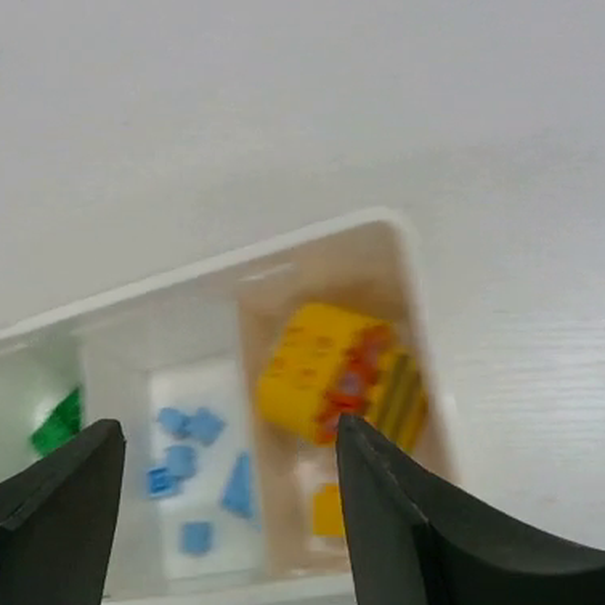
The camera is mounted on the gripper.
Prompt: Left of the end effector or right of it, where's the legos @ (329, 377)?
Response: I'm going with right.

